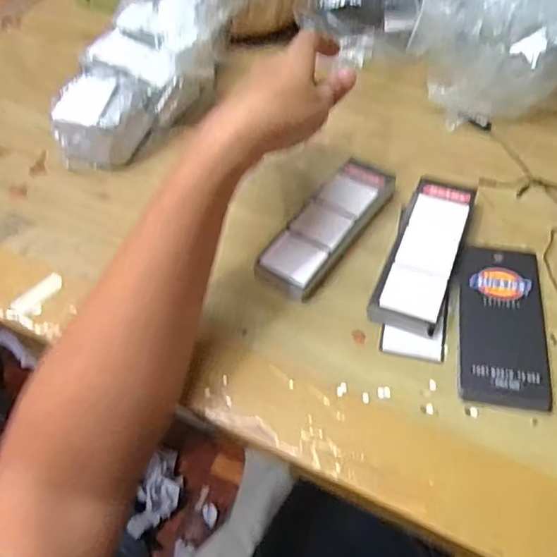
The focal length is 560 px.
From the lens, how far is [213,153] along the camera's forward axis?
0.924ft

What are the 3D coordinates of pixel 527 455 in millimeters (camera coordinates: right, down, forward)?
(129, 92, 289)

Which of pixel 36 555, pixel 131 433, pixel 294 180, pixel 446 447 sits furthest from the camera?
pixel 294 180

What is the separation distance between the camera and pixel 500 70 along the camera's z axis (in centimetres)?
43.5

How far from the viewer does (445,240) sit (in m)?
0.360

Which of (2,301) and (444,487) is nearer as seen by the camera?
(444,487)

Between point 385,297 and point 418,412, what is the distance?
0.228 feet

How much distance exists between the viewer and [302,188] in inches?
16.49

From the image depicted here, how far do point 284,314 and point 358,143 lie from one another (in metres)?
0.172

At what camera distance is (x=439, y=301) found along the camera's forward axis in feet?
1.098

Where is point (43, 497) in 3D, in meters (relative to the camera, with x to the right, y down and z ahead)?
(-0.103, 0.096, 0.244)

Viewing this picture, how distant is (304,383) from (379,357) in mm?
48

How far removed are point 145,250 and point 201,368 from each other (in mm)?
85

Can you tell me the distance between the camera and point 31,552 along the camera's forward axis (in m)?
0.235

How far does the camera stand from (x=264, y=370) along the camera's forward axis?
1.075ft

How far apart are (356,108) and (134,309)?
0.937ft

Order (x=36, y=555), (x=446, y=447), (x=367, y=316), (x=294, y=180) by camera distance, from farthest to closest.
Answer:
(x=294, y=180) > (x=367, y=316) > (x=446, y=447) > (x=36, y=555)

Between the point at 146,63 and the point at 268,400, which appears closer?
the point at 268,400

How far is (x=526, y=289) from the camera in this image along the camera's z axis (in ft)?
1.141

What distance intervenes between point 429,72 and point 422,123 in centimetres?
5.0

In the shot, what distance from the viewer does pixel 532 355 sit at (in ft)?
1.055

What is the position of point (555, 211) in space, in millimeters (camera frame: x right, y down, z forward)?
(195, -47, 392)
